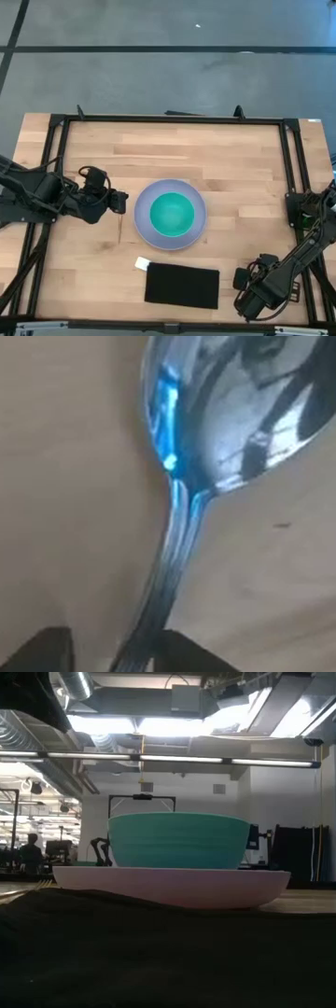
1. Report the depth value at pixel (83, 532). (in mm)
Pixel (83, 532) sits 101 mm from the camera.
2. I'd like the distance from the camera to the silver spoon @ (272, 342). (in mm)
The estimated depth of the silver spoon @ (272, 342) from the camera is 100 mm.
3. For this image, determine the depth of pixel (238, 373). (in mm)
The camera depth at pixel (238, 373) is 99 mm.
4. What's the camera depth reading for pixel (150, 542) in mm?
The depth of pixel (150, 542) is 107 mm.
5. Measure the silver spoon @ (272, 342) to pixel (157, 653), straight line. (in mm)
The Euclidean distance from the silver spoon @ (272, 342) to pixel (157, 653) measures 55 mm.
